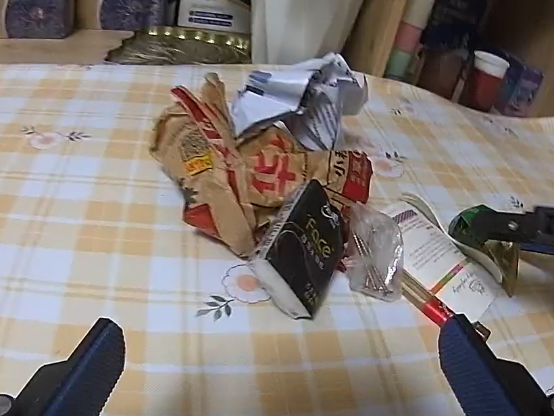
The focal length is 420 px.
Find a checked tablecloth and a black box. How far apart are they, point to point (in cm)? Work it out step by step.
Checked tablecloth: at (11, 226), depth ≈ 23.3 cm
Black box: at (305, 253), depth ≈ 22.0 cm
Difference in the image plane ≈ 19.0 cm
Depth difference = 23.3 - 22.0 = 1.3 cm
Straight-line distance = √(difference in the image plane² + depth difference²) = √(19.0² + 1.3²) = 19.0 cm
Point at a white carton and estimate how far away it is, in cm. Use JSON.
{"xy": [437, 260], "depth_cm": 27.7}
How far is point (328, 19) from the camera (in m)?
0.52
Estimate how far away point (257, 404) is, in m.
0.18
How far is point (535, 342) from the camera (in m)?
0.25
